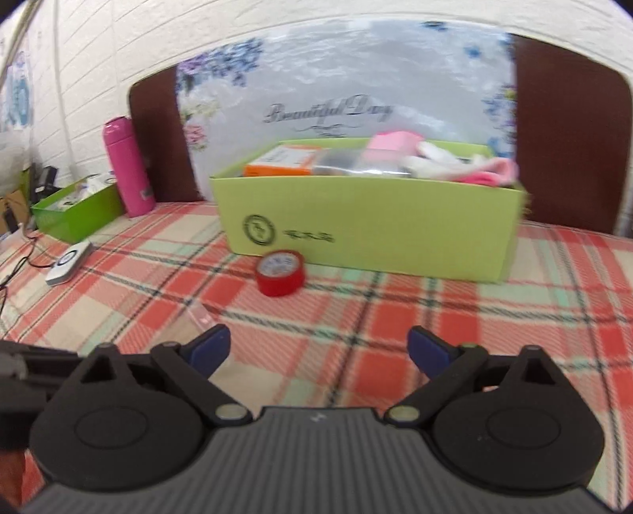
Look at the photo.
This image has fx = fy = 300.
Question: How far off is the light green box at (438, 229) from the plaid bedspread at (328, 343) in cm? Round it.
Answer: It's about 12 centimeters.

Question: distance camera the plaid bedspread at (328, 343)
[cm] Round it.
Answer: 20 centimeters from the camera.

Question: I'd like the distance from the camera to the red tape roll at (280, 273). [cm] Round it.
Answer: It's about 24 centimeters away.

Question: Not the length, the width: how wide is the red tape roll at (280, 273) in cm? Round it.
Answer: Around 4 centimeters across.

